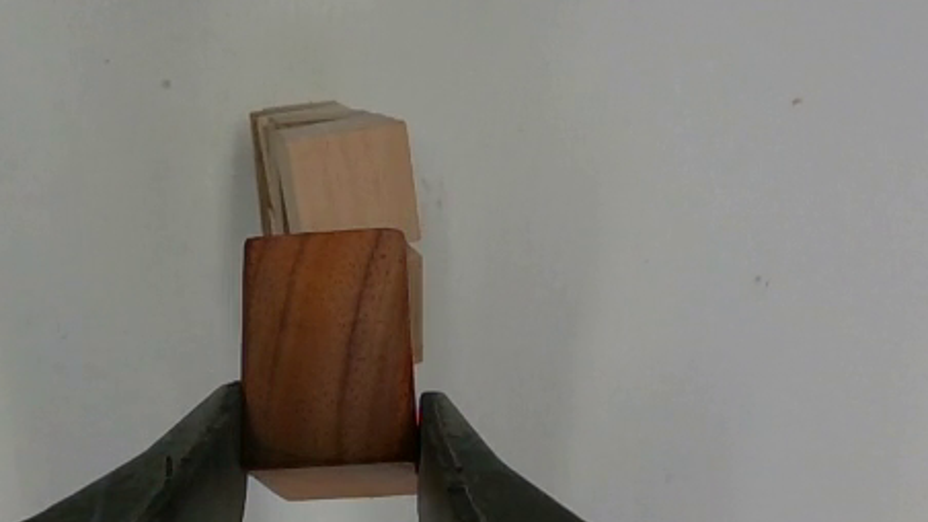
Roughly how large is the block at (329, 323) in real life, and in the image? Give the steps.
True span ≈ 4.1 cm
Edge pixels: (329, 233), (329, 467)
Apparent span = 467 − 233 = 234 px
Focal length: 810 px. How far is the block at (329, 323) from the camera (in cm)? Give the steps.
Distance = focal length × true span ÷ apparent span = 810 × 4.1 ÷ 234 = 14.2 cm
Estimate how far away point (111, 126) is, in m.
0.306
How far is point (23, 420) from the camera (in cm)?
33.6
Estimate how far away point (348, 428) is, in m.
0.132
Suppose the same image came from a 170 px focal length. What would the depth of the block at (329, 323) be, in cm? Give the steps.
Distance = focal length × true span ÷ apparent span = 170 × 4.1 ÷ 234 = 3.0 cm
